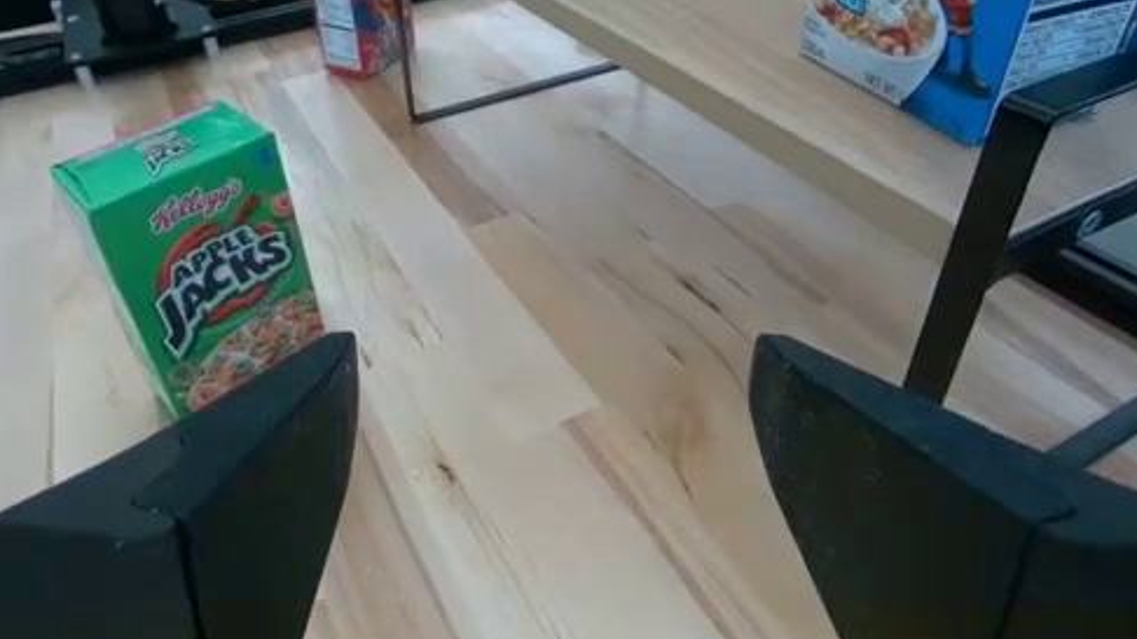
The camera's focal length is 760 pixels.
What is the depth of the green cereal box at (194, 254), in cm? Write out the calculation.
Real size ≈ 7.2 cm
Edge pixels: (116, 292), (291, 208)
Apparent size = √((291 − 116)² + (292 − 208)²) = 194 px
Depth = focal length × real size ÷ apparent size = 760 × 7.2 ÷ 194 = 28.2 cm
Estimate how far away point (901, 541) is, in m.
0.073
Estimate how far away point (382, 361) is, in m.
0.355
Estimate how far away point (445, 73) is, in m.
0.610
